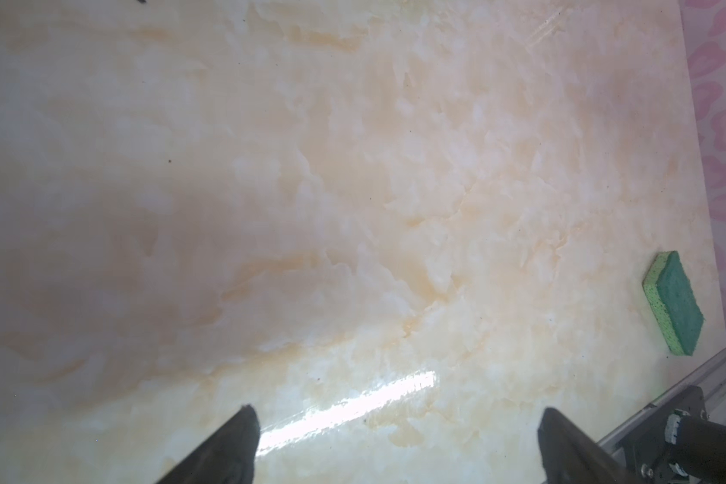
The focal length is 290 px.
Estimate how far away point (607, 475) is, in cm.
6.7
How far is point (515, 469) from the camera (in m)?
0.252
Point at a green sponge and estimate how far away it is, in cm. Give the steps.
Pixel: (667, 286)
Endpoints: (655, 258), (693, 352)
Apparent size = √((693 − 655)² + (352 − 258)²) = 101 px
Actual size ≈ 12.9 cm
Distance = focal length × actual size / apparent size = 290 × 12.9 / 101 = 37.0 cm
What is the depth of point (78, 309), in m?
0.135
